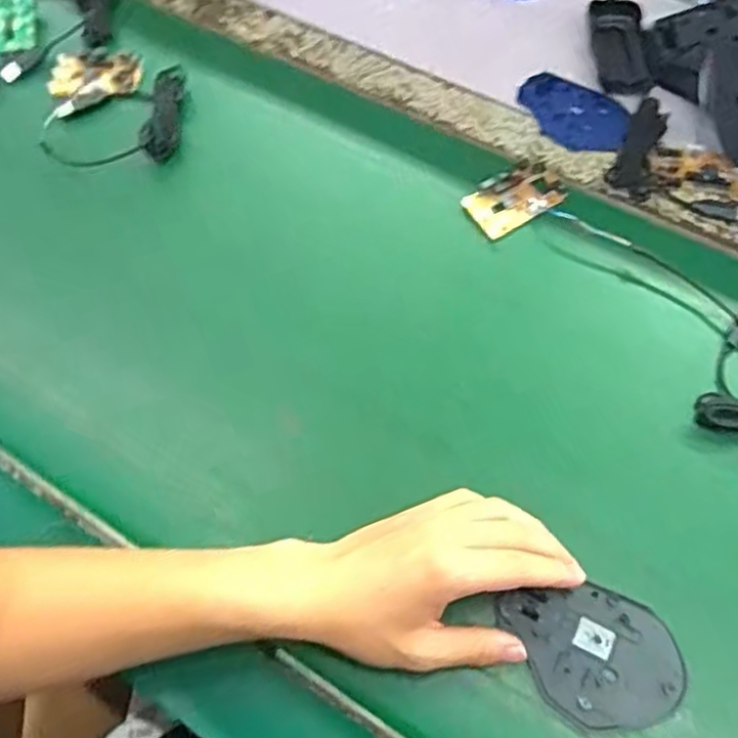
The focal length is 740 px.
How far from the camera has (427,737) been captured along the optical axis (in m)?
0.44

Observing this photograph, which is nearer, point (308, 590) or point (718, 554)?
point (308, 590)

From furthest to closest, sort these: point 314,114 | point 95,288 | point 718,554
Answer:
point 95,288 → point 314,114 → point 718,554

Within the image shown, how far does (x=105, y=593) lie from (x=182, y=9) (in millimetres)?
574

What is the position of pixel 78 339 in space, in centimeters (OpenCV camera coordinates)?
(-28.1, -3.3, 75.2)

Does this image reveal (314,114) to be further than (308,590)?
Yes

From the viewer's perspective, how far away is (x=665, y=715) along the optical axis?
42.2 cm

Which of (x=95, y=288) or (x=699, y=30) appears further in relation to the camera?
(x=95, y=288)

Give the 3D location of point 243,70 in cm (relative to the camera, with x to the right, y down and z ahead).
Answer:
(-11.8, -28.5, 68.9)

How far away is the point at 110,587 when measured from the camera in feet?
1.40

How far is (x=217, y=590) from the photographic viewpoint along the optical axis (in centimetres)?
42.6

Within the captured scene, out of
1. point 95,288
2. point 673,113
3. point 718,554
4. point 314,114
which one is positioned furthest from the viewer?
point 95,288

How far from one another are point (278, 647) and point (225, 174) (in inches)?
16.25

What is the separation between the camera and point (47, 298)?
2.460ft

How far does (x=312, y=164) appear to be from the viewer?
658 mm

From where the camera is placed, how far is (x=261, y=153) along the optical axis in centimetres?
67.2

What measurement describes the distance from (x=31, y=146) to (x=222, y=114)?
17.7 centimetres

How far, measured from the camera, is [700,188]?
0.57m

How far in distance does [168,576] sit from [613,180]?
1.429 feet

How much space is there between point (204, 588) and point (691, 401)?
0.34m

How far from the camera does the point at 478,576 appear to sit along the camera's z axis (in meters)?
0.41

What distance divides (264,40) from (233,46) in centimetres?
3.0

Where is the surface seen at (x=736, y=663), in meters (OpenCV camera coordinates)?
(0.215, 0.170, 0.436)
